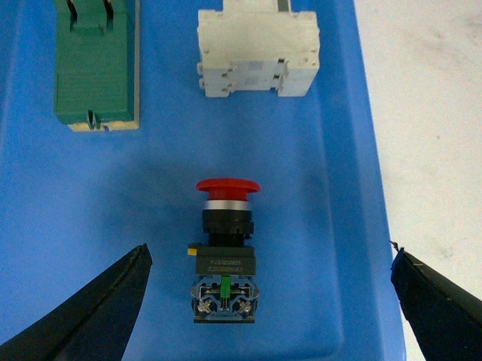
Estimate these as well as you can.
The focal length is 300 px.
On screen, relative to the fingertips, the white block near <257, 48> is higher.
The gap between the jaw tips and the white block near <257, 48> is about 12.8 cm.
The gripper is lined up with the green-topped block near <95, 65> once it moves 9.4 cm to the left and 4.3 cm up.
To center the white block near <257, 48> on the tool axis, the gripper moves 0.1 cm to the right and 5.1 cm up.
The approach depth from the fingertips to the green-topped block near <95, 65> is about 11.0 cm.
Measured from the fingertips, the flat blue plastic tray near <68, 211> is 14.4 cm away.
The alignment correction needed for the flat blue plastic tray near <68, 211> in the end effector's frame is 11.6 cm to the left and 3.8 cm down.
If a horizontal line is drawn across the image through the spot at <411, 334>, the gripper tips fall above it.
